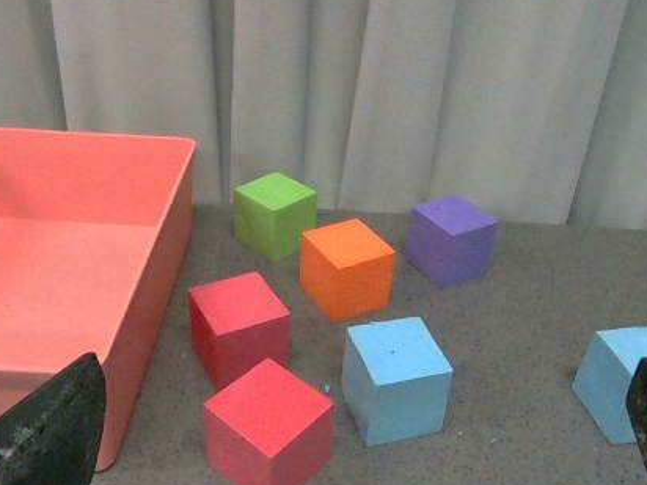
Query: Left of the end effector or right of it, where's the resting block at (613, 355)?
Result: right
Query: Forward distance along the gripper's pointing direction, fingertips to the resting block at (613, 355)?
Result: 27.7 cm
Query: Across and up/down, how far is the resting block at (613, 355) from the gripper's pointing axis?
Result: right by 21.3 cm and down by 21.5 cm
